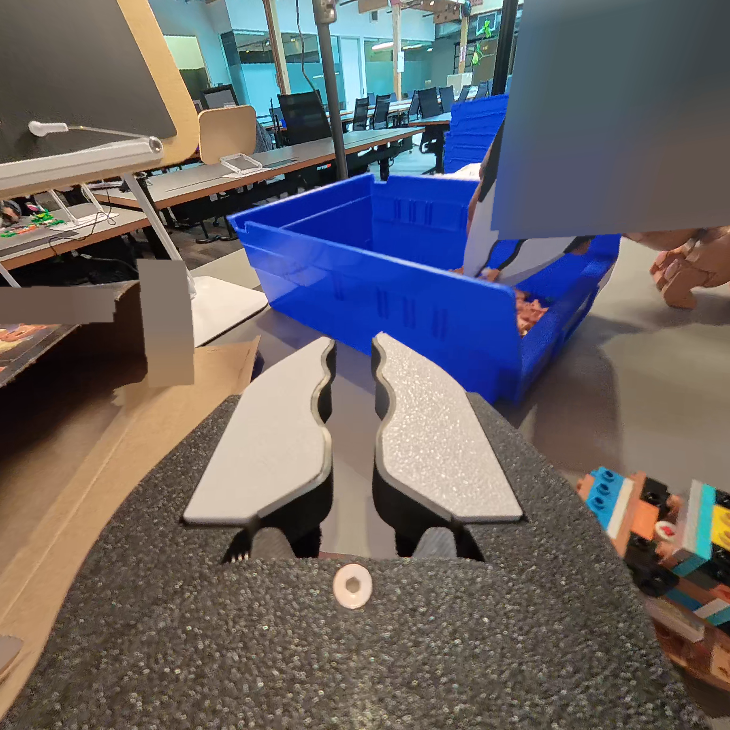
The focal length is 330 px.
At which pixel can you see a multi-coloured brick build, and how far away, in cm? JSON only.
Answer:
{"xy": [678, 547], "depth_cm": 11.5}

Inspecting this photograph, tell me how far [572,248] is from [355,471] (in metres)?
0.199

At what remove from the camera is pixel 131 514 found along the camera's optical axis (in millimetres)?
62

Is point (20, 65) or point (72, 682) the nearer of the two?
point (72, 682)

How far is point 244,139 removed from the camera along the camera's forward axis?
1.711m

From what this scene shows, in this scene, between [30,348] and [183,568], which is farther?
[30,348]

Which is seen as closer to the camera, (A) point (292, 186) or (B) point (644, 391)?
(B) point (644, 391)

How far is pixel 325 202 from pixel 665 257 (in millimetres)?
352

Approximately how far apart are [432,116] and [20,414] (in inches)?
206.82

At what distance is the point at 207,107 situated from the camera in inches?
81.12

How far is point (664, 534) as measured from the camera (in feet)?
0.437

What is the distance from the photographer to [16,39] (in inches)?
10.12

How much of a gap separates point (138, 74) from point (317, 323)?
0.313 meters

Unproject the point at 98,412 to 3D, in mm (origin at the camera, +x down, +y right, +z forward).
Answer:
(38, -215, 256)

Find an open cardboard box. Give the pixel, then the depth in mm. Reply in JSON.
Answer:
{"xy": [72, 395], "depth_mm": 271}

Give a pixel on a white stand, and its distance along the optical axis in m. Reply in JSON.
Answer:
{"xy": [228, 303], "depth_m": 0.387}

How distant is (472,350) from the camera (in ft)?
0.667

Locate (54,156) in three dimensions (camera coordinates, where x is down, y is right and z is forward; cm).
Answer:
(-17.9, -26.8, 27.2)

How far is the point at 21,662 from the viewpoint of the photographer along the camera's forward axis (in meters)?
0.139

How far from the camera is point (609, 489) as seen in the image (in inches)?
5.70
